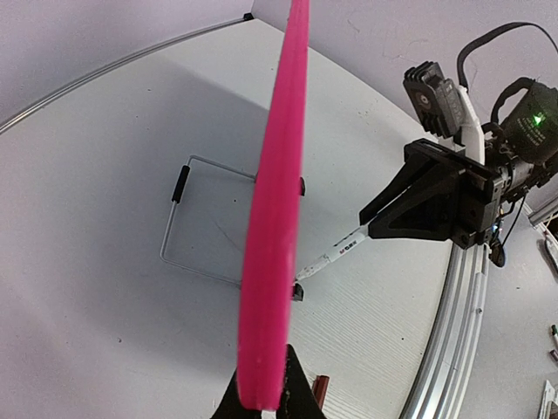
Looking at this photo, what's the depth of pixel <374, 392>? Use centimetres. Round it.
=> 30
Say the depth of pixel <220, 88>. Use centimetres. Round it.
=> 52
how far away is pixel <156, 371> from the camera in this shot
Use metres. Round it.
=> 0.26
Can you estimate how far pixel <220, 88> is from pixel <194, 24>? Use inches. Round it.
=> 11
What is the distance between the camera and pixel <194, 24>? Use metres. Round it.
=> 0.63
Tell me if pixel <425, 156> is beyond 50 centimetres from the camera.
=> nope
